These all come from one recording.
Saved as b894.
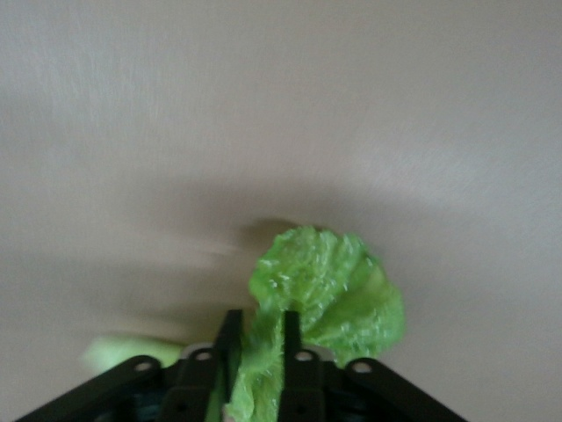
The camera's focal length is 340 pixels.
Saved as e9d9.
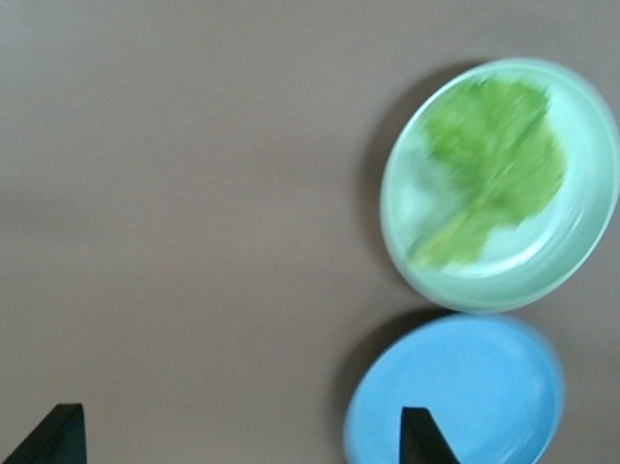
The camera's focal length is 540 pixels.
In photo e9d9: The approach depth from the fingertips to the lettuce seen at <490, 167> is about 10.6 in.
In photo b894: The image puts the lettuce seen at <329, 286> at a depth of 7.1 in.
